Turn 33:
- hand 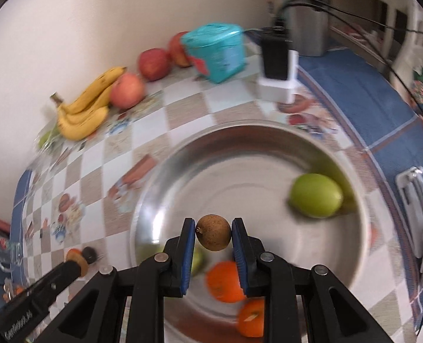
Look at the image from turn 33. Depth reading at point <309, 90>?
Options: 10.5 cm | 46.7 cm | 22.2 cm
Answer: 22.2 cm
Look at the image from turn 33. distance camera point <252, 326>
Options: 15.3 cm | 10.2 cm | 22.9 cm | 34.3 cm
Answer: 10.2 cm
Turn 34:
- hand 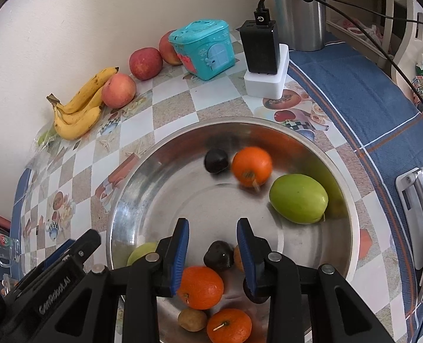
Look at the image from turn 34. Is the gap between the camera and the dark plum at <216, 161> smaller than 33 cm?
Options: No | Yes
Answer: Yes
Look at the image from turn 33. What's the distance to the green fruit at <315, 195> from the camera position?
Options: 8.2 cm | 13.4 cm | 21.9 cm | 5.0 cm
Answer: 13.4 cm
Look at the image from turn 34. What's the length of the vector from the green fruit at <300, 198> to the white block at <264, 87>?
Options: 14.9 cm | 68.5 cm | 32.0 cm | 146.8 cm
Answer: 14.9 cm
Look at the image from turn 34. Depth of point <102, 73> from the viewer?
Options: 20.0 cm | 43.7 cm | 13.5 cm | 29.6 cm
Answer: 29.6 cm
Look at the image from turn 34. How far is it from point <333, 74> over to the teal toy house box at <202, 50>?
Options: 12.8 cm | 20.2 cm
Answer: 20.2 cm
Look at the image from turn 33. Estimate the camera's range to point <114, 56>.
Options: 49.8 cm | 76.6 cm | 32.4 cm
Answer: 32.4 cm
